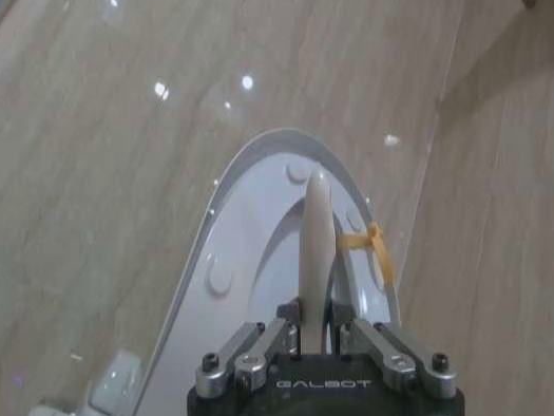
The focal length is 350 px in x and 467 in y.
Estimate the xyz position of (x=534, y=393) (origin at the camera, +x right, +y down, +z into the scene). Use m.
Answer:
(0.495, 0.268, 0.630)

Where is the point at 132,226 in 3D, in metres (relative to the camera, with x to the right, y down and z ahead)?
(-0.291, 0.029, 0.720)

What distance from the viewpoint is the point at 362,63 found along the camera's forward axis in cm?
107.5

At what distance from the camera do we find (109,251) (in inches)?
27.43

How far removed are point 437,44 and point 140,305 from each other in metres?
1.194

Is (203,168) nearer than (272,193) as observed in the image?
No

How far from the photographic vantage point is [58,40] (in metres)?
0.707

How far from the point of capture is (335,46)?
103.2cm

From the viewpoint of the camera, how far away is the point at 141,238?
72.6 cm

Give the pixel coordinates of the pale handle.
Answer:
(317,234)

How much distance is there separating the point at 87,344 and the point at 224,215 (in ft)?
1.264

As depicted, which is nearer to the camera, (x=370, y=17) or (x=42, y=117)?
(x=42, y=117)

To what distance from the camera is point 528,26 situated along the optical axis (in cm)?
102.8

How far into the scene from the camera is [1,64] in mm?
663

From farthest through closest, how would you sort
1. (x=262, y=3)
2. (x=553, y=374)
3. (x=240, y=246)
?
(x=262, y=3) > (x=553, y=374) > (x=240, y=246)

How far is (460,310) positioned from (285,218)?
56.3 centimetres

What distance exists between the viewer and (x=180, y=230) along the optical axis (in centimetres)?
76.0

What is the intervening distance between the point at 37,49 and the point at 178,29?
274 millimetres
